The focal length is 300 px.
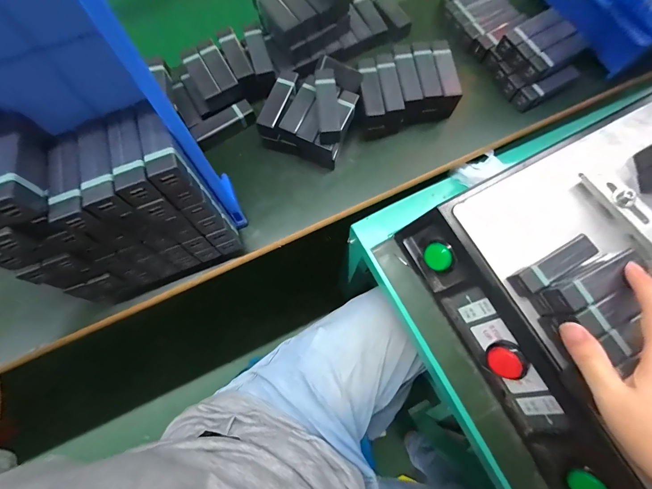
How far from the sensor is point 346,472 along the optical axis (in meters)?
0.422

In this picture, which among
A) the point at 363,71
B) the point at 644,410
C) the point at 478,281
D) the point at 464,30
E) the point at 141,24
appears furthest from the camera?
the point at 141,24

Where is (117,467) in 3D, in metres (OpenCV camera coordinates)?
(-0.168, 0.180, 0.245)

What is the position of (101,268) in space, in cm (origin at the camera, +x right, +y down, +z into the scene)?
(-22.9, 2.5, 30.9)

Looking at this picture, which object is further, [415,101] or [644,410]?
[415,101]

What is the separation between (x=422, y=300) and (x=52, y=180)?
41.5cm

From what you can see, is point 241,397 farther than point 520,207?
Yes

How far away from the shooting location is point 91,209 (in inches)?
9.34

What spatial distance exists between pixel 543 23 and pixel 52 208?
621 mm

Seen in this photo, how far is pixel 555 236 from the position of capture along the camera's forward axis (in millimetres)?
388

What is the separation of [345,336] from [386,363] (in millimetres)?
79

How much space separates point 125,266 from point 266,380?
28.4cm

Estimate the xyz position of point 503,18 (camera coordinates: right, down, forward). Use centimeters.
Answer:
(26.9, -34.5, 46.0)

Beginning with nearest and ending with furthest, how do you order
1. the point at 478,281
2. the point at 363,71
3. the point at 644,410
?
1. the point at 644,410
2. the point at 478,281
3. the point at 363,71

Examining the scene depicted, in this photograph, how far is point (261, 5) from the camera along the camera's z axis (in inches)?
16.19

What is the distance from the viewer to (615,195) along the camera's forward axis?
340mm

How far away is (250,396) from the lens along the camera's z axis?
18.54 inches

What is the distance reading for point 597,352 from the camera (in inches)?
10.16

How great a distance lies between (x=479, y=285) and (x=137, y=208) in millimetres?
369

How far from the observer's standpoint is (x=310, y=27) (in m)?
0.410

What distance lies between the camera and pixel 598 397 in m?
0.252

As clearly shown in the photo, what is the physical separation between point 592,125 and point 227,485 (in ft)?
1.975
